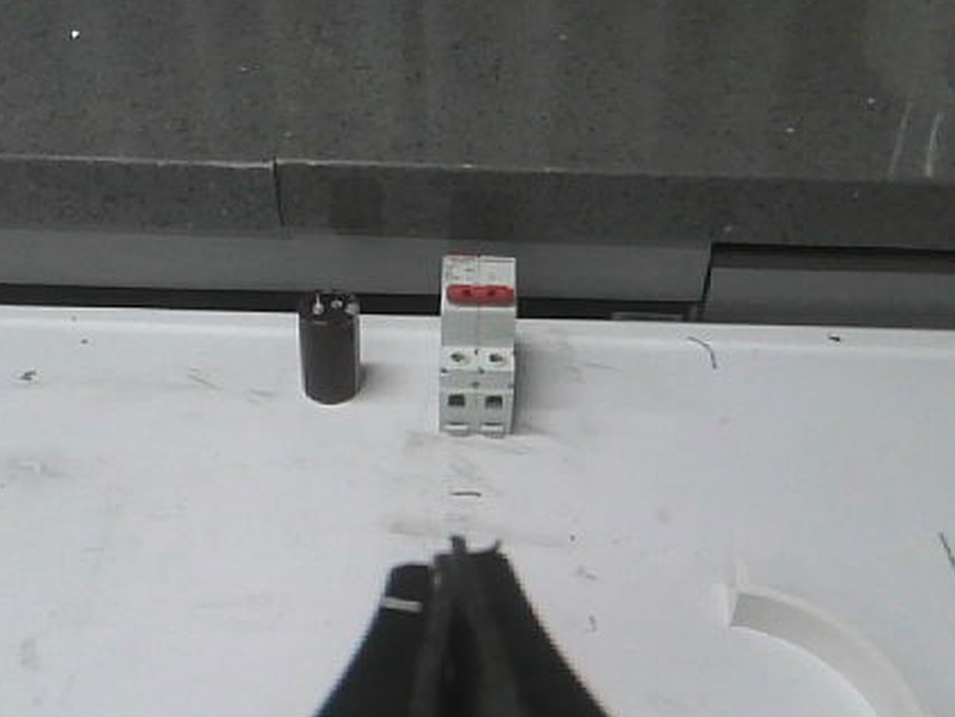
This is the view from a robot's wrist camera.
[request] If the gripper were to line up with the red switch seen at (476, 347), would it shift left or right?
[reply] right
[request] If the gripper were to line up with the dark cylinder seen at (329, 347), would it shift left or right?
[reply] left
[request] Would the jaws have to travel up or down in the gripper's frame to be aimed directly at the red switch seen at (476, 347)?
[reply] down
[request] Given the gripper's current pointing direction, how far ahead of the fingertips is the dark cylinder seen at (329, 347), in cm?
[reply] 40.6 centimetres
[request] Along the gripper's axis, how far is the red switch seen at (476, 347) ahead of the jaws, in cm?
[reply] 39.2 centimetres
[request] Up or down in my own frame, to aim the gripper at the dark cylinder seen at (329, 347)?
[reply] down
